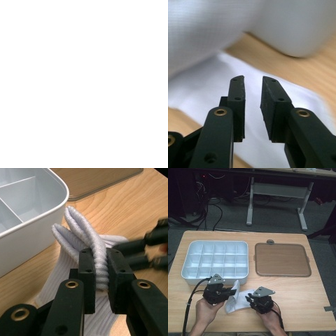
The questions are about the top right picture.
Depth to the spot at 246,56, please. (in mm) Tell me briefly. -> Around 185 mm.
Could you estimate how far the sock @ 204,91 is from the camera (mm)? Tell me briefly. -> About 156 mm.
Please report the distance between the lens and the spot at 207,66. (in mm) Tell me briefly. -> 173 mm from the camera.
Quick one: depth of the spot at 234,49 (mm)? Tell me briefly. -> Somewhere near 191 mm.
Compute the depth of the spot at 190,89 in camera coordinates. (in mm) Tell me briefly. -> Looks like 156 mm.
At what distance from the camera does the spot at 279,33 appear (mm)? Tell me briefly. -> Somewhere near 169 mm.
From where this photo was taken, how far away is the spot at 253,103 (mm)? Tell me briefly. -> Maybe 148 mm.
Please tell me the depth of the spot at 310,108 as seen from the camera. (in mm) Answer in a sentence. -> I'd estimate 152 mm.
